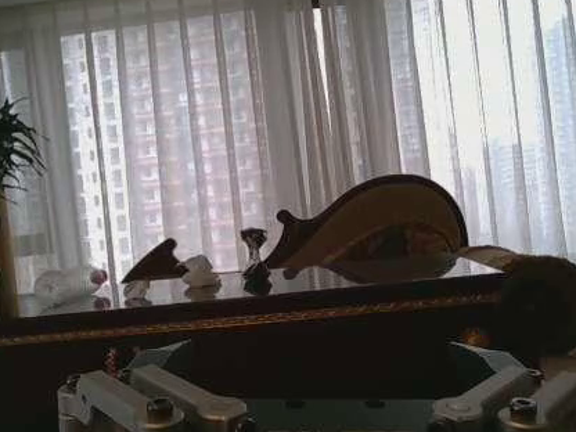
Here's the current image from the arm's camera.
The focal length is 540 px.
- Does the spot at pixel 86,338 lie beyond 0.6 m of the camera? Answer yes or no.
- yes
- Does the spot at pixel 151,61 lie beyond 1.6 m of the camera? Answer yes or no.
- yes
- Does the spot at pixel 334,75 lie beyond 7 m of the camera? Answer yes or no.
- no
- Does the spot at pixel 450,229 lie beyond 4 m of the camera? Answer yes or no.
- no
- Does the spot at pixel 226,258 lie beyond 1.9 m of the camera? Answer yes or no.
- yes
